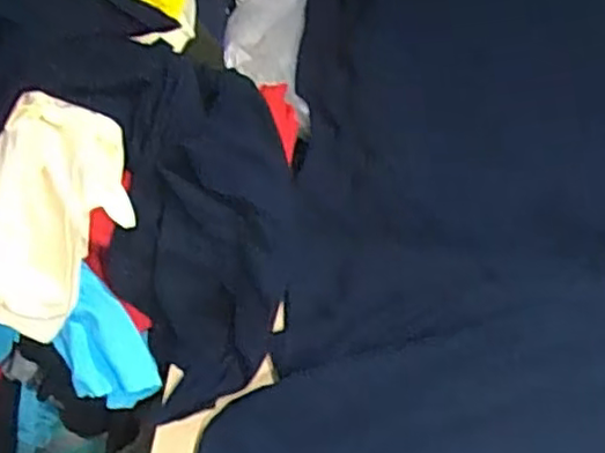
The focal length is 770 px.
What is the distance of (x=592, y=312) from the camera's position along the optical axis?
923 mm

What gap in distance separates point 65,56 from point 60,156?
116 mm

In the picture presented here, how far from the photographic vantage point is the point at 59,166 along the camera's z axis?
78.2 cm

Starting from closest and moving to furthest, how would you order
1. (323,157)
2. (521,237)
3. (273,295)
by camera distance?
(273,295)
(521,237)
(323,157)

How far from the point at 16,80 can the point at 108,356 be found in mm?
300

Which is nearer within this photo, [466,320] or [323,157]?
[466,320]

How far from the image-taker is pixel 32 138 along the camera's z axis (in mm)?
785

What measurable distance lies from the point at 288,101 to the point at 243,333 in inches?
16.45

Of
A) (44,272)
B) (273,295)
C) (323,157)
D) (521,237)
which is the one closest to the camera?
(44,272)

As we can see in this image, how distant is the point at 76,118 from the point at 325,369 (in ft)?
1.222

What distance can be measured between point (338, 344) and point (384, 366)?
0.179ft

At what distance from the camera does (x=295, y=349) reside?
2.780ft

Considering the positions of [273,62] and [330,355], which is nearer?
[330,355]

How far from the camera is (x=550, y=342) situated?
2.964 ft

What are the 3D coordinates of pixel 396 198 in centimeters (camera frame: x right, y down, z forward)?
(14.0, -4.2, 116.1)

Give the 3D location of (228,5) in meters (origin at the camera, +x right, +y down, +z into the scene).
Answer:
(-0.135, -0.404, 1.408)

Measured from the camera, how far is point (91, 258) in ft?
2.698

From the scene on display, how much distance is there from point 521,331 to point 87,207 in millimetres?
514

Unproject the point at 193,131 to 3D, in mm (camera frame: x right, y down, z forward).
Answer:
(-115, -101, 819)

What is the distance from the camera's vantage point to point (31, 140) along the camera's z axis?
2.568 ft

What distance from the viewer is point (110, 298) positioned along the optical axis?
2.699ft

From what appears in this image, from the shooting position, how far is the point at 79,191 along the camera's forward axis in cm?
78.6
